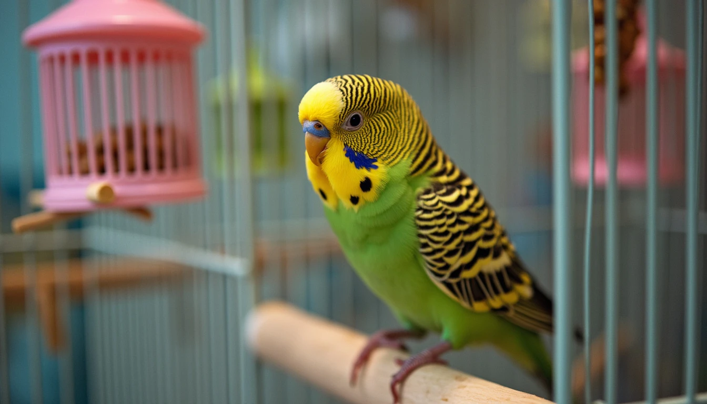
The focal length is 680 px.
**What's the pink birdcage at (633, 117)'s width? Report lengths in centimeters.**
5 cm

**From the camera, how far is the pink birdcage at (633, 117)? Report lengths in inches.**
13 in

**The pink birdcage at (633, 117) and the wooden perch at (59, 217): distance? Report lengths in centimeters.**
25 cm

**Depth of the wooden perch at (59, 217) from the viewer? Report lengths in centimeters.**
23 cm

